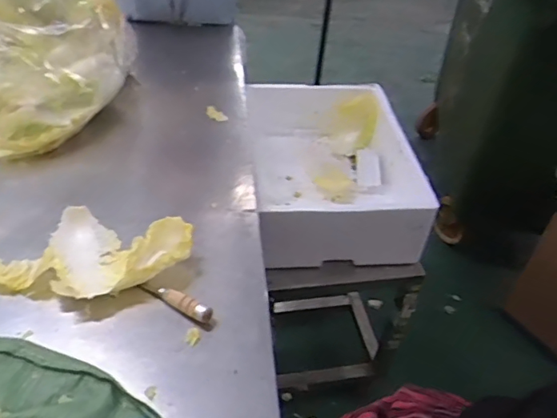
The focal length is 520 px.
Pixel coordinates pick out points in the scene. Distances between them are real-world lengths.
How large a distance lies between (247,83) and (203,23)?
372 mm

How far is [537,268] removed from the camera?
1.789 m

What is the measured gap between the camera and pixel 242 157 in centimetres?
123.9

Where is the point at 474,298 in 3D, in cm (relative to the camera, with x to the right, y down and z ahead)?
(75.2, 34.2, 198.7)

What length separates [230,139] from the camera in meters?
1.223

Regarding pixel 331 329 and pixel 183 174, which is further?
pixel 331 329

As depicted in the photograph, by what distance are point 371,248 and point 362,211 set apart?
0.132 meters

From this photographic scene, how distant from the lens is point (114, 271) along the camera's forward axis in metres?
0.812

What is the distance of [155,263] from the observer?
31.59 inches

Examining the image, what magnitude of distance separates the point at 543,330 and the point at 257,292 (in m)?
1.572

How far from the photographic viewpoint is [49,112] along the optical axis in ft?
3.504

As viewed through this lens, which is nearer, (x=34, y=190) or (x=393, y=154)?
(x=34, y=190)

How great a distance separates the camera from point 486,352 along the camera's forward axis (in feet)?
5.856

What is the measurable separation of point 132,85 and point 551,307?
162.9 centimetres

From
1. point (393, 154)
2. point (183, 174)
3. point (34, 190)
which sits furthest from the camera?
point (393, 154)

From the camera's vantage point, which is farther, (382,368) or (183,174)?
(382,368)

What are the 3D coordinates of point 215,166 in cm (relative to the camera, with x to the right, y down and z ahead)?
(-15.1, -10.1, 124.7)

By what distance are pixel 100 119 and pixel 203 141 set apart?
0.235 m

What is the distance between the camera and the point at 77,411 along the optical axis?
0.641 m

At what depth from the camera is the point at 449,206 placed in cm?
210.8

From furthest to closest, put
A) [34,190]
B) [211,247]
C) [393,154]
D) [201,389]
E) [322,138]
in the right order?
[322,138] > [393,154] > [34,190] > [211,247] > [201,389]

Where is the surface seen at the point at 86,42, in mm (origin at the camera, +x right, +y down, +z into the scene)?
(-439, -382, 1189)

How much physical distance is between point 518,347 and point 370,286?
0.887m
